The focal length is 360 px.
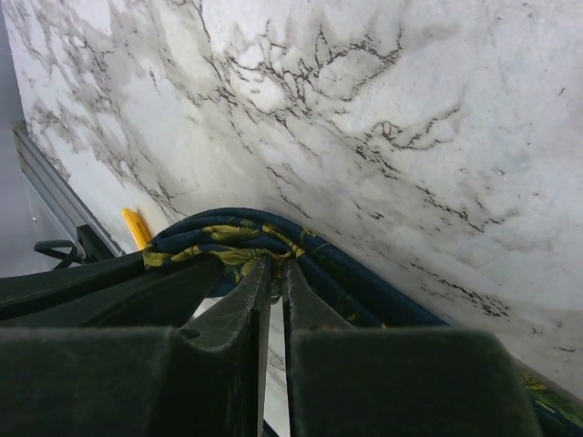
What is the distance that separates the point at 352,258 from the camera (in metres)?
0.137

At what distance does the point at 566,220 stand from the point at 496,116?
0.031 meters

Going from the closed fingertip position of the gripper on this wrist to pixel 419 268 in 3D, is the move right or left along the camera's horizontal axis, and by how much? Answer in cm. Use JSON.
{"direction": "right", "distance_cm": 4.8}

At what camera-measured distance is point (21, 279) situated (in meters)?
0.124

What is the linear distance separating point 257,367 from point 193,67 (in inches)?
5.32

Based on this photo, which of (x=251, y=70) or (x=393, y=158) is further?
(x=251, y=70)

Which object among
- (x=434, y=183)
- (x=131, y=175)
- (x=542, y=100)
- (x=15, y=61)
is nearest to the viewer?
(x=542, y=100)

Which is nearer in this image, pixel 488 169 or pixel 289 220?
pixel 488 169

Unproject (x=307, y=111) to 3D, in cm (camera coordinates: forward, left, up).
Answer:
(13.0, -0.5, 4.0)

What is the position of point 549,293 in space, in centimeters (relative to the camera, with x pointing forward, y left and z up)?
(9.5, -6.9, -2.0)

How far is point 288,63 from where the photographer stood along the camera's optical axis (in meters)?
0.129

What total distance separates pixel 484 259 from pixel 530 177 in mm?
27

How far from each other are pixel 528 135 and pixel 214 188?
140 mm

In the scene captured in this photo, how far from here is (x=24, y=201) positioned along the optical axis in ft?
1.625

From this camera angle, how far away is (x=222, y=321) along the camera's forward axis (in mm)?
83

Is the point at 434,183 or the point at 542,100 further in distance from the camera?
the point at 434,183

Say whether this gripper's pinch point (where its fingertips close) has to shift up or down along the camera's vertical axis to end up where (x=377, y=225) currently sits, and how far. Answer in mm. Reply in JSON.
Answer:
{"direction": "up", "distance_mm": 18}

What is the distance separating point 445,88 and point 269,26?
0.070m

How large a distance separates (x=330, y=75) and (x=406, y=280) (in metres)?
0.075

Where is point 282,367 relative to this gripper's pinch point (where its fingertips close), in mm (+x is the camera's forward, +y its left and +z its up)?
(46, 0, -61)

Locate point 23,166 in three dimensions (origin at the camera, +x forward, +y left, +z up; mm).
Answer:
(464, 357, 72)

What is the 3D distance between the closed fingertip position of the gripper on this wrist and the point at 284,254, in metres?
0.006

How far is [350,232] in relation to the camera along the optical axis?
0.134 meters

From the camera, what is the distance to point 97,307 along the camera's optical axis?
0.393 feet

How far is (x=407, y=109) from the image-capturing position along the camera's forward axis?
105 millimetres

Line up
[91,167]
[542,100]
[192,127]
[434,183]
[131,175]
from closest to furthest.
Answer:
[542,100] → [434,183] → [192,127] → [131,175] → [91,167]

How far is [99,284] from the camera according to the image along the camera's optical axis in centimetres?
13.2
